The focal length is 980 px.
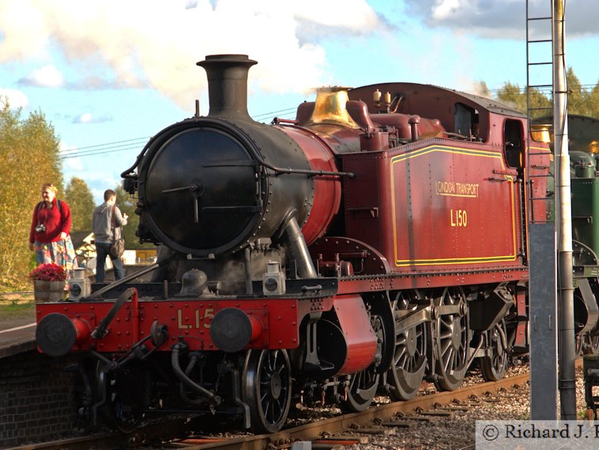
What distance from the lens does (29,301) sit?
16.5 m

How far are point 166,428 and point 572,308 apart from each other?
13.0 ft

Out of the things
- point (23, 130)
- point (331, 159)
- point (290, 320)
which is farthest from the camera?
point (23, 130)

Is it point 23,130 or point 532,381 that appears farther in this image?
point 23,130

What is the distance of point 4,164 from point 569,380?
41.1 metres

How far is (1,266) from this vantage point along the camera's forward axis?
38.2m

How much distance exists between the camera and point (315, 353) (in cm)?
866

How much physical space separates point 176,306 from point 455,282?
3.68m

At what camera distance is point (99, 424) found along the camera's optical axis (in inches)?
384

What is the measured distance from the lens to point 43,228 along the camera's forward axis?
1281 cm

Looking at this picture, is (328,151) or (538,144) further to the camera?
(538,144)

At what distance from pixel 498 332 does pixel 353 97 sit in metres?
3.60

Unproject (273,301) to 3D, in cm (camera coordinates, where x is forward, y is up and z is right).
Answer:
(790, -62, -21)

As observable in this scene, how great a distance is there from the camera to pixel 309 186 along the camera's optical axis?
913cm

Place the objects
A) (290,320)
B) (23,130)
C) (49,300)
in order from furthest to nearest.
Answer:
(23,130) > (49,300) > (290,320)

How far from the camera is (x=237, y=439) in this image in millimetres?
7918

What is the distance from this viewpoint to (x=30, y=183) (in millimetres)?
45978

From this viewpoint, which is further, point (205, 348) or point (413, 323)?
point (413, 323)

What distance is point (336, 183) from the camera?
967 centimetres

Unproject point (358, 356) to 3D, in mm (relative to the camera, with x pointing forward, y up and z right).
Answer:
(8691, -1171, 526)

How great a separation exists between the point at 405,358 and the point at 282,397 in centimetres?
205

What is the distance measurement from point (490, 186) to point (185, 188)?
4292mm

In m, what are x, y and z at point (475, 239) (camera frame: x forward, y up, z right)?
(11.17, -0.17, 2.02)
